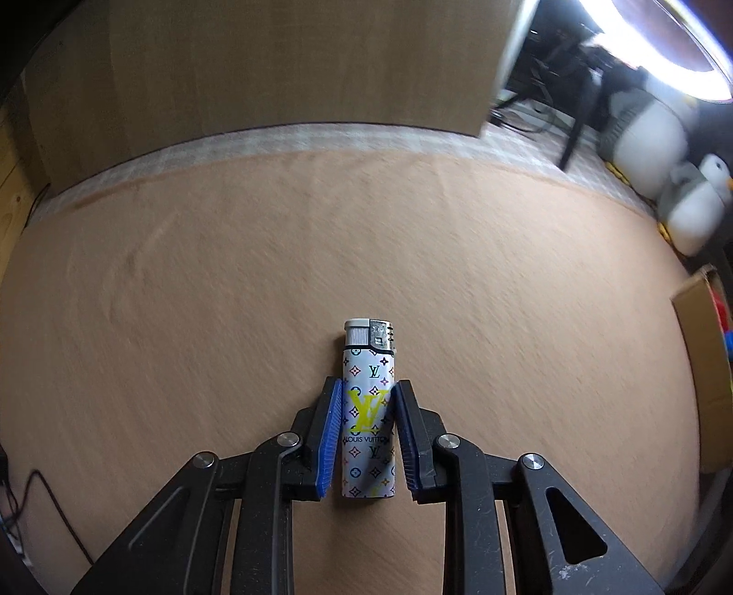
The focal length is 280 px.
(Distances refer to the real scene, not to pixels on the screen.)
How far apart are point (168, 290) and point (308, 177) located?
120 mm

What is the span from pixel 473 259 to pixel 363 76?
0.185 meters

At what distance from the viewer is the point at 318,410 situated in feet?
0.308

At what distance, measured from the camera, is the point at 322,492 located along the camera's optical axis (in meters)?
0.066

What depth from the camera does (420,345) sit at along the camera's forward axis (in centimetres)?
14.0

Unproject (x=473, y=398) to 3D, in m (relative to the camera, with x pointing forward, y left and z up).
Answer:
(0.131, -0.053, -0.044)

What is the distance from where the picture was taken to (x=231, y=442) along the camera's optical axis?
11.0 centimetres

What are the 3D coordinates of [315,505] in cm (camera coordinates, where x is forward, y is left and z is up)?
(10.4, 2.4, -8.7)

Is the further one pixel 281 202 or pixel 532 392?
pixel 281 202

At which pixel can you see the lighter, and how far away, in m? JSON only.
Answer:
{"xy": [369, 412], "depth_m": 0.112}

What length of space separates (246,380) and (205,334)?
0.113 ft

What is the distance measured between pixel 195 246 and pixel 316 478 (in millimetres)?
151

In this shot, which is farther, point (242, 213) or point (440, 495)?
point (242, 213)

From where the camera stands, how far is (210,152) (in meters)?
0.190

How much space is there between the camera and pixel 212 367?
0.123 m

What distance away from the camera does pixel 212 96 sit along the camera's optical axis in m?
0.167

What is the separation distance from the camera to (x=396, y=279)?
153mm

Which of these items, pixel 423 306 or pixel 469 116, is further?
pixel 469 116
